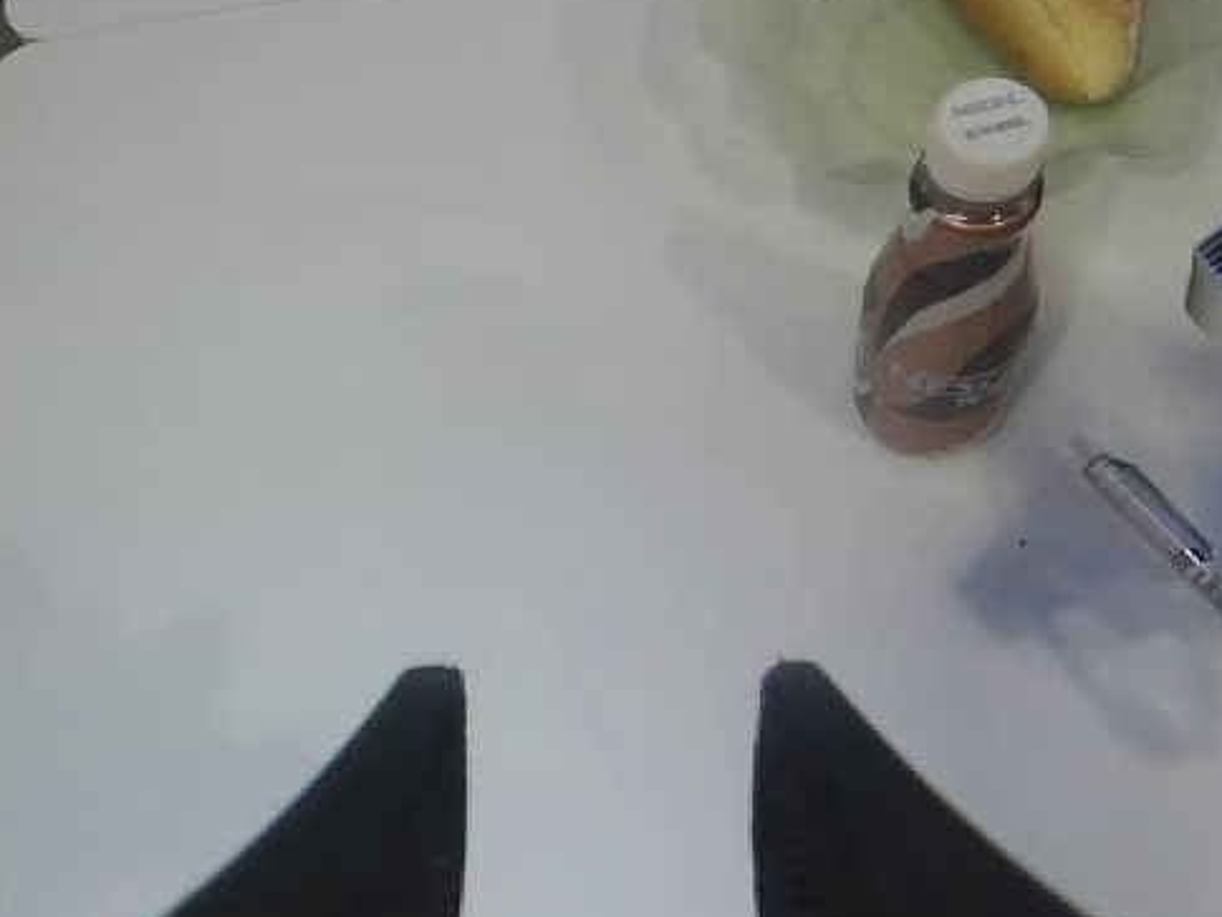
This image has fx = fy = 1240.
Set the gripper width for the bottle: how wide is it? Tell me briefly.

Around 4.9 cm across.

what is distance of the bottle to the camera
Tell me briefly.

38.0 cm or so.

